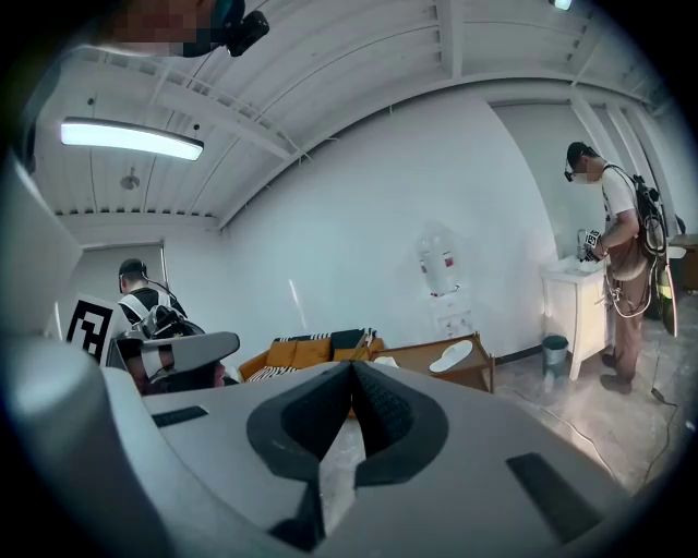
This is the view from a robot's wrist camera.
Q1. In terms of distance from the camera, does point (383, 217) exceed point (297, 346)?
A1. No.

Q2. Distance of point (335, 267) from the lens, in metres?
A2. 1.73

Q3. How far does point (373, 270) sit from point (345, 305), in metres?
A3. 0.49

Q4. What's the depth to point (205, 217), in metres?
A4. 2.23

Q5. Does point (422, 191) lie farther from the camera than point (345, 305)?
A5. No.

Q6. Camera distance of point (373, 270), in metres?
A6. 1.56

